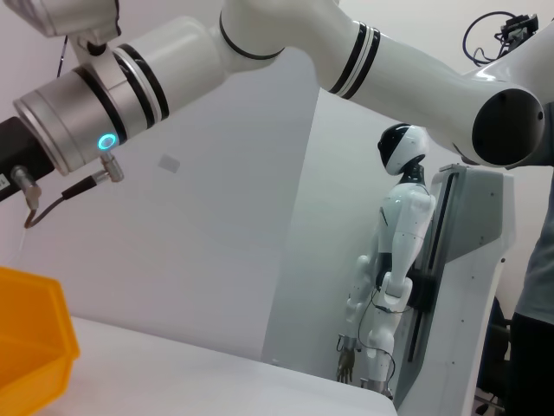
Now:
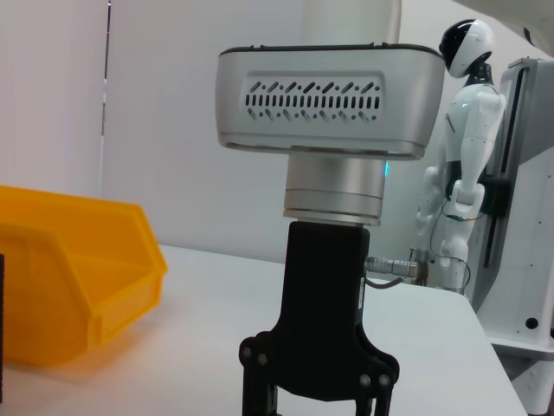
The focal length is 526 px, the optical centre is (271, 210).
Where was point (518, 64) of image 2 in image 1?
[448, 169]
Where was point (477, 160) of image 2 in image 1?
[407, 255]
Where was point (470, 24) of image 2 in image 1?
[407, 128]
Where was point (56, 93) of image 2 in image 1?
out of view
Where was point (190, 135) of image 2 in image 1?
[126, 206]
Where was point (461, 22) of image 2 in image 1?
[399, 125]
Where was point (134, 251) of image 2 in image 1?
[46, 331]
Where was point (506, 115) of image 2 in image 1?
[436, 215]
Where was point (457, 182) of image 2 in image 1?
[387, 274]
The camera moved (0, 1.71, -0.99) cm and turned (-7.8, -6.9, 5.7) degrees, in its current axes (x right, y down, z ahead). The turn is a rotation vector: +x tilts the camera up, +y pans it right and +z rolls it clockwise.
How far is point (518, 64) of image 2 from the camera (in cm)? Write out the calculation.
In image 1: (448, 169)
Lens distortion: small
Without the rotation = (448, 169) rotated by (7.8, 6.9, -5.7) degrees = (518, 70)
Parallax in y = 70 - 64 = 6 px, too small to triangulate
Depth by eye ~ 183.5 cm
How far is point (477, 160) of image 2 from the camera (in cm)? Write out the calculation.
In image 1: (407, 255)
Lens distortion: small
Without the rotation = (407, 255) rotated by (7.8, 6.9, -5.7) degrees = (477, 166)
Parallax in y = 166 - 160 = 6 px, too small to triangulate
Depth by eye ~ 173.1 cm
